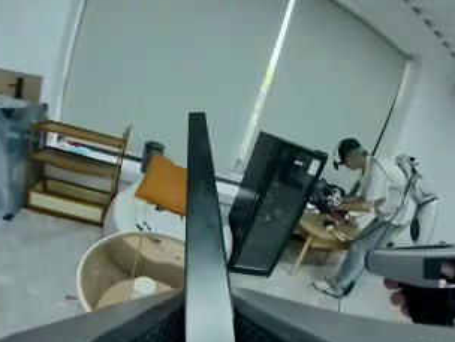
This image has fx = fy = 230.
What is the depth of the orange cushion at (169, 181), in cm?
183.5
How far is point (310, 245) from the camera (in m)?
1.713
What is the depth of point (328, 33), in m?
1.806
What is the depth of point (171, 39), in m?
1.712
